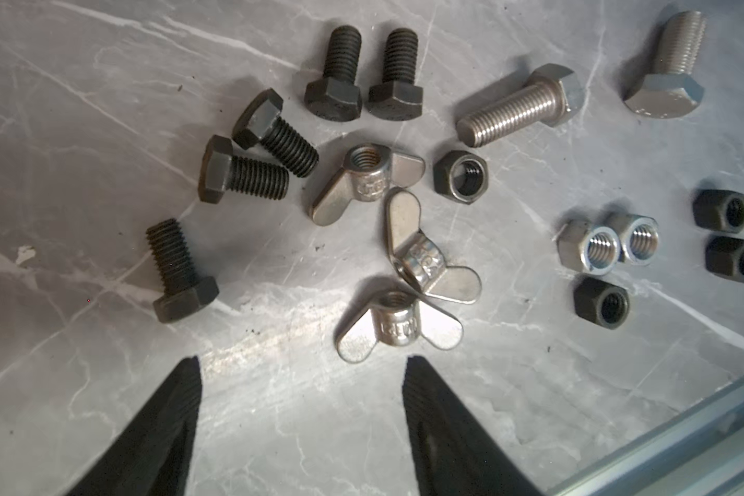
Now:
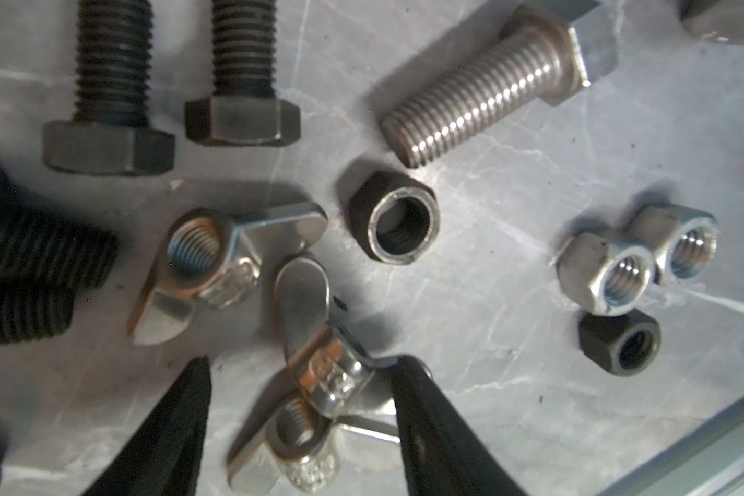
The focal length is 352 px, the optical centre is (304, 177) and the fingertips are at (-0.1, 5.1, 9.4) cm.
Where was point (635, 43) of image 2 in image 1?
[598, 109]
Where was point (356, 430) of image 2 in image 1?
[431, 310]
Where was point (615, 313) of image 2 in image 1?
[596, 272]
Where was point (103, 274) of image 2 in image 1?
[307, 171]
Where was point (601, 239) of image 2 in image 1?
[584, 222]
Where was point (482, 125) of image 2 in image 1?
[515, 128]
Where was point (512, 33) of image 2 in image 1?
[530, 84]
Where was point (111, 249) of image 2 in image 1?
[316, 156]
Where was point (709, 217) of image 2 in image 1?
[651, 219]
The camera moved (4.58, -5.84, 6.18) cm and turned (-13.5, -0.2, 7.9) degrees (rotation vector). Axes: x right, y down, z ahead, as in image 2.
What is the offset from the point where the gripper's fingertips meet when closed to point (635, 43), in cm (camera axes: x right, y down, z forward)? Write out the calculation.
Same point in image 1: (598, 109)
Lens distortion: small
Corrected for the turn = (598, 109) rotated by (13.5, 0.2, -7.9) degrees = (609, -29)
Parallax in y = -29 - 43 = -72 px
Pixels from centre = -29 - 177 = -206 px
Depth = (focal length * move down - pixels from centre * move ahead) / parallax = (352 * (-5.84) - (-206) * 6.18) / (-72) = (-2055.68 - (-1273.08)) / (-72) = -782.6 / (-72) = 10.9 cm
Right of the camera ~ 10.3 cm
Down from the camera ~ -3.9 cm
From the fingertips = (right, down, depth) - fingertips = (10.3, -3.9, 10.9) - (-0.1, 5.1, 9.4) = (10.4, -9.0, 1.5) cm
Between the fingers? no
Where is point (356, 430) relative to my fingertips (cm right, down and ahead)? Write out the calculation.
Same point in image 1: (431, 310)
Lens distortion: small
Corrected for the turn = (431, 310) rotated by (13.5, 0.2, -7.9) degrees = (436, 204)
Parallax in y = 204 - 430 = -226 px
Pixels from centre = 204 - 177 = 27 px
Depth = (focal length * move down - pixels from centre * move ahead) / parallax = (352 * (-5.84) - 27 * 6.18) / (-226) = (-2055.68 - 166.86) / (-226) = -2222.54 / (-226) = 9.8 cm
Right of the camera ~ 1.5 cm
Down from the camera ~ 6.6 cm
From the fingertips = (right, down, depth) - fingertips = (1.5, 6.6, 9.8) - (-0.1, 5.1, 9.4) = (1.6, 1.5, 0.4) cm
Between the fingers? maybe
